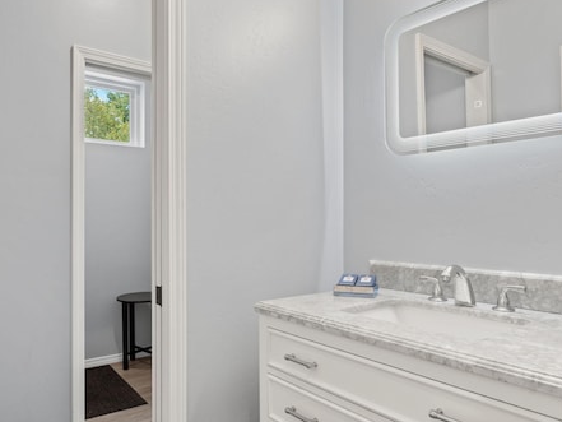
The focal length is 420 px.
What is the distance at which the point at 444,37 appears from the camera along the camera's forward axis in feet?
5.04

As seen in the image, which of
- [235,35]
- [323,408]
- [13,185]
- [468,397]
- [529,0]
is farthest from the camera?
[13,185]

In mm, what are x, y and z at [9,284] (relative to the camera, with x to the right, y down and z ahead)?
(-1380, 377, 2096)

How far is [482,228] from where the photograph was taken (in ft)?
4.56

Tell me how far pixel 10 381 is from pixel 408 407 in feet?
6.80

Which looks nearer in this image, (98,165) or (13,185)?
(13,185)

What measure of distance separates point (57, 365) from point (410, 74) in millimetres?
2249

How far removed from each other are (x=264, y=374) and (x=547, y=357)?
795 millimetres

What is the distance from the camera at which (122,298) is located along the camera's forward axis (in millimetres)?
3351

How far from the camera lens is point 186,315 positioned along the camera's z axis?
1.39m

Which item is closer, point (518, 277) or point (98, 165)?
point (518, 277)

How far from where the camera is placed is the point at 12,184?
6.90ft

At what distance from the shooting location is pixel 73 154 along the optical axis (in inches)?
89.6

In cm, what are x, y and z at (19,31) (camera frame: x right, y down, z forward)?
(-133, -91, 215)

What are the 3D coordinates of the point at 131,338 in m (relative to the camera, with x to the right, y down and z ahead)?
(-1.26, 1.08, 3.48)

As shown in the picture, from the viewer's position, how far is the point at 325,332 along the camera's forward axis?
1105mm

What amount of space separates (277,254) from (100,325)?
2.49 metres

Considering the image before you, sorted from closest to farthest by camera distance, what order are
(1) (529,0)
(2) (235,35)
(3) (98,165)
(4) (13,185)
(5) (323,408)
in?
(5) (323,408)
(1) (529,0)
(2) (235,35)
(4) (13,185)
(3) (98,165)

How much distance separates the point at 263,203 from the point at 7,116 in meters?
1.46

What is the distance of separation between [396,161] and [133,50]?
71.9 inches

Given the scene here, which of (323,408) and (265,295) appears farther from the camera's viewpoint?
(265,295)

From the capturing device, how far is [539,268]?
1.25 m

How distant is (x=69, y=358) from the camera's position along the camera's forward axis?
2.25m
